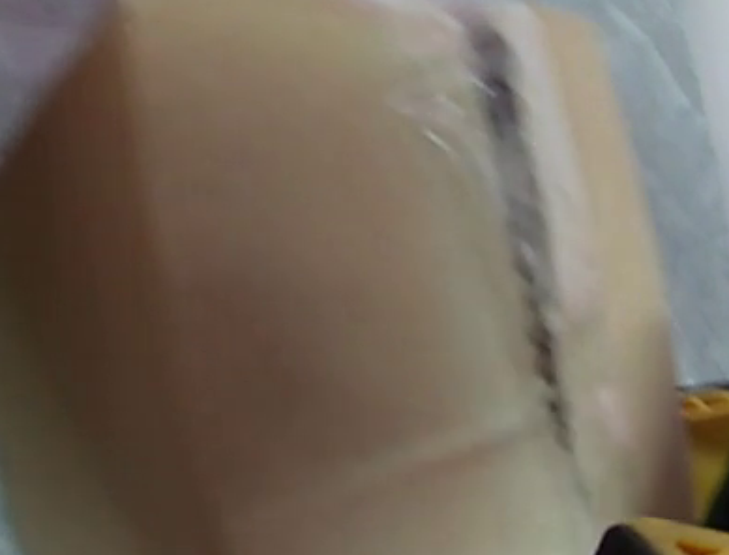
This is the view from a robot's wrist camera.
Prompt: farther from camera: pixel [609, 207] than the box at [340, 355]? Reply YES or NO.
Response: YES

Prompt: What distance is pixel [587, 420] from the camera at? Use cm.
Response: 14.8

Prompt: The box at [340, 355] from pixel [510, 522], distance? Use cm.
Response: 4.5

Prompt: From the camera, how far is pixel [216, 227]? Use cm.
Response: 11.6

Prompt: What's the distance to pixel [190, 100] from the camera position? Use cm.
Response: 11.6

Prompt: What's the as-the-crow-flies distance from pixel [216, 227] to pixel [587, 420]? Use cm.
Response: 8.1

Prompt: What's the spatial distance between pixel [190, 100] and pixel [626, 104]? Use cm.
Response: 47.8

